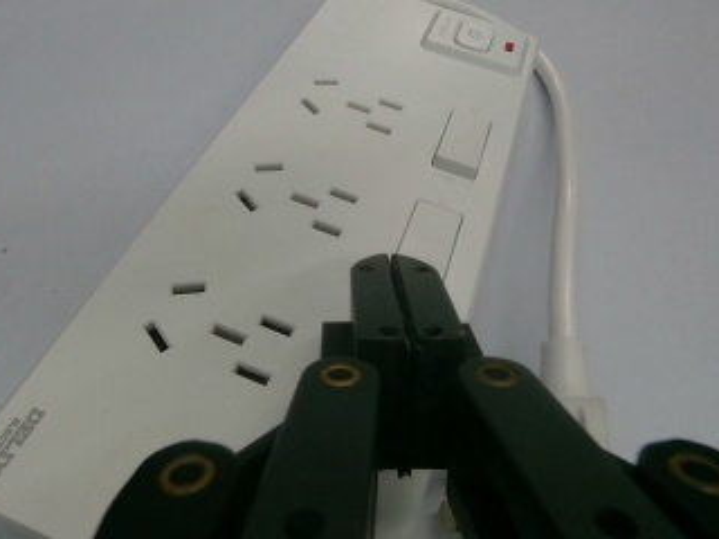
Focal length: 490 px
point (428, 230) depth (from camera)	13.7 centimetres
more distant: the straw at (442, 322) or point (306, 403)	not in this picture
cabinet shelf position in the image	no cabinet shelf visible
